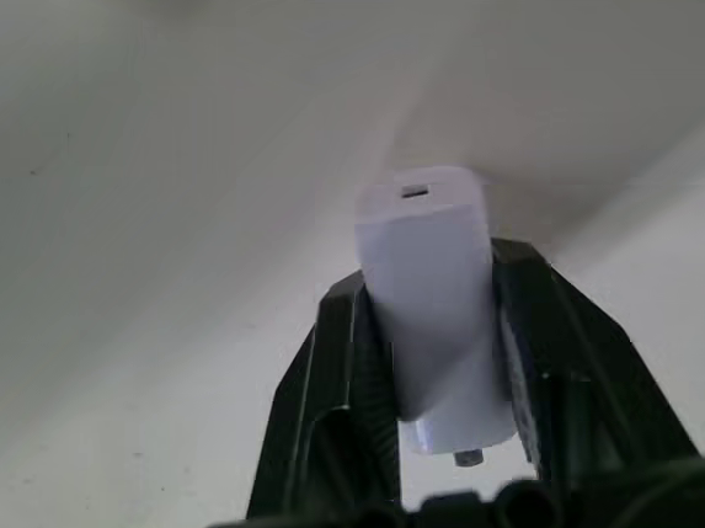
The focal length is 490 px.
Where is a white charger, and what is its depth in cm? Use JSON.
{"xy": [433, 287], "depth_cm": 7.8}
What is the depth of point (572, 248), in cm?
11.3
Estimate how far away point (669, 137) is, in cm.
10.2
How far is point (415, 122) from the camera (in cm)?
10.7
